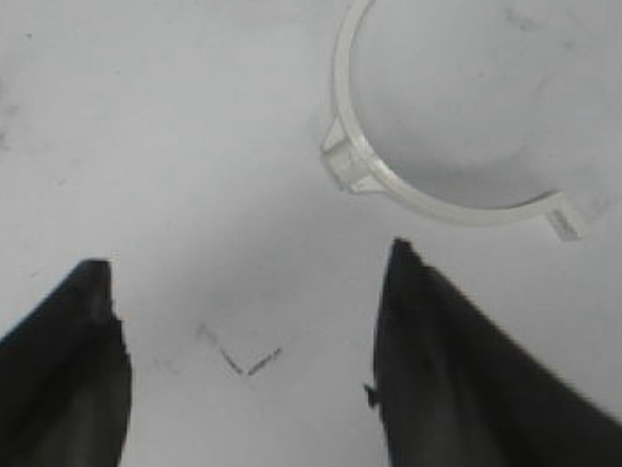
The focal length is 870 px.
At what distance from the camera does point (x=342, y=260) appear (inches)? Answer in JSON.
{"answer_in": 14.4}

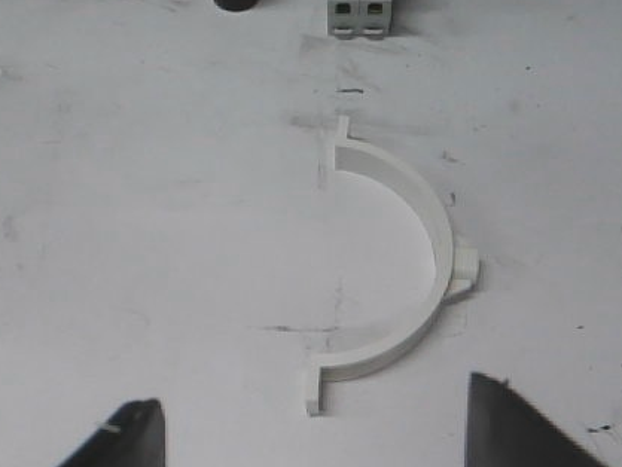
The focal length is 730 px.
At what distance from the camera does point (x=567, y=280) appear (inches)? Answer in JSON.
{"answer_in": 13.7}

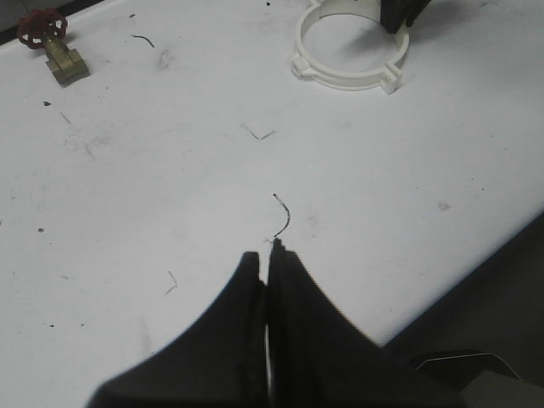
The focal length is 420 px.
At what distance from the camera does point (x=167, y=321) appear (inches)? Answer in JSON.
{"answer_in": 13.1}

